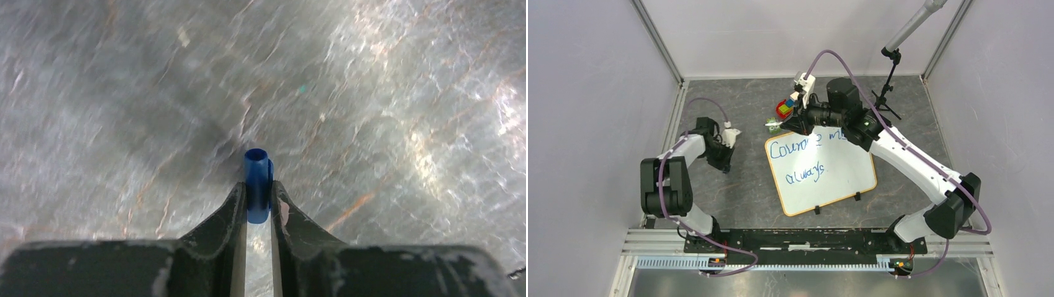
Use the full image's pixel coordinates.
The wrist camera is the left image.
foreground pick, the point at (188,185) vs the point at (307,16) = point at (307,16)
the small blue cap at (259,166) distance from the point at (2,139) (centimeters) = 11
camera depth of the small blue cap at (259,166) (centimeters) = 13
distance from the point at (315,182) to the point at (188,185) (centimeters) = 7
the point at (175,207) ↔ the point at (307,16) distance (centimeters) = 12
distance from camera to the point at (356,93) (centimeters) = 14
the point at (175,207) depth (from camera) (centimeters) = 16
